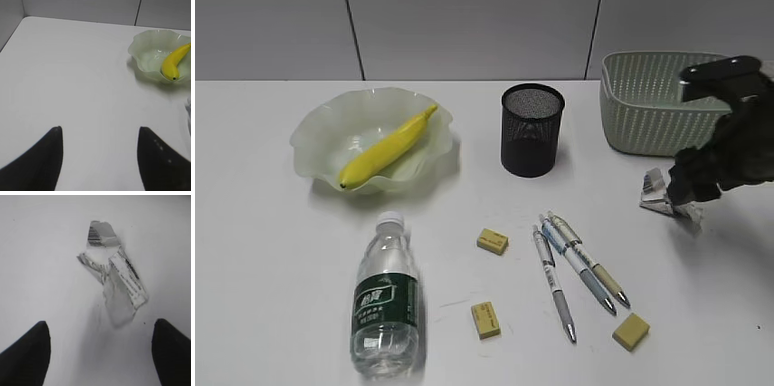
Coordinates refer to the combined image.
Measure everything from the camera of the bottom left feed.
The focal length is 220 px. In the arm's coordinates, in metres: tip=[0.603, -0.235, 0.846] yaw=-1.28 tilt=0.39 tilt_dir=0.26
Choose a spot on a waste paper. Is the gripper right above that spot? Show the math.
Waste paper: pixel (113, 283)
Where the gripper would land: (100, 321)
Error right in the image ≈ 0.010 m
Error up in the image ≈ 0.030 m
Image right, in the arm's axes = (cos(yaw), sin(yaw)) = (cos(-1.28), sin(-1.28)) = (0.287, -0.958)
Image up, in the arm's axes = (-sin(yaw), cos(yaw)) = (0.958, 0.287)
Move = error right × image right + error up × image up = 0.010 × (0.287, -0.958) + 0.030 × (0.958, 0.287) = (0.032, -0.001) m
New position = tip + move = (0.603, -0.235) + (0.032, -0.001) = (0.635, -0.236) m
Distance to move = √(0.032² + (-0.001)²) = 0.032 m
Lined up (within 0.02 m)? 0.032 ≥ 0.02, so no
